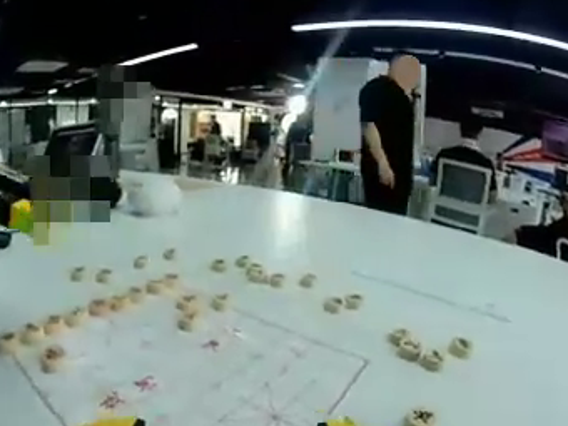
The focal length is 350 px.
Which is more close to camera, the surface at 420,24 or the surface at 259,169?
The closer one is the surface at 420,24.

I want to know how far the surface at 76,406 is from the camera. In m, please.
Around 0.21 m.

Estimate depth: the surface at 139,413. In m, please.
The camera is 0.22 m from the surface at 139,413.

i need the depth for the surface at 45,423
In m, please.
It's 0.18 m away.

Find the real distance, not the image one, between the surface at 420,24 and the surface at 45,423. In m, please.
It's about 4.36 m.

How far away from the viewer does the surface at 189,162 sit (m)?
Around 5.47 m.

